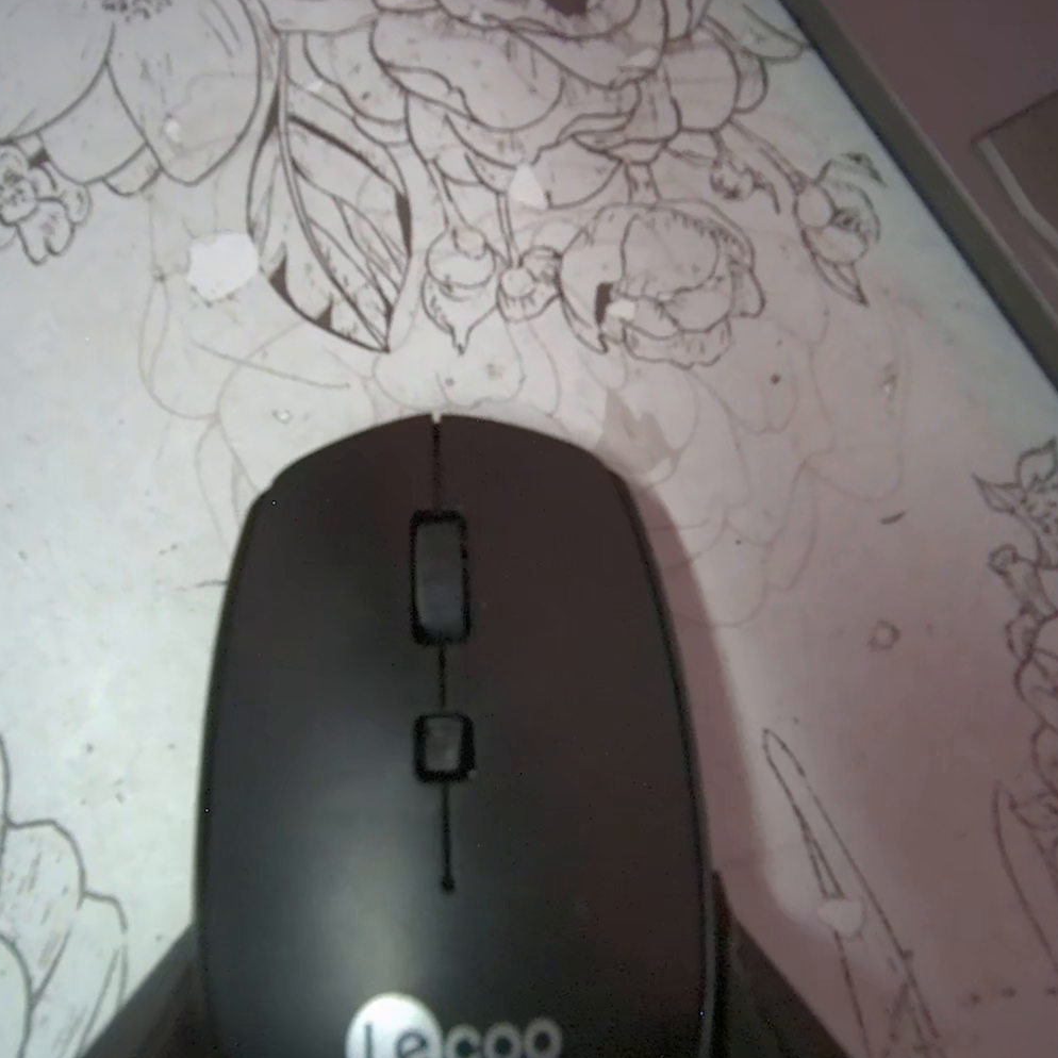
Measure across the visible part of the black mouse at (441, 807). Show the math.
Actual span ~ 5.7 cm
Endpoints: (199, 807), (701, 807)
Span in the image = 701 - 199 = 502 px
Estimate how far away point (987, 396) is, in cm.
11.2
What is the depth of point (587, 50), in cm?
12.5
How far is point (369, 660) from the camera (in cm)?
8.5
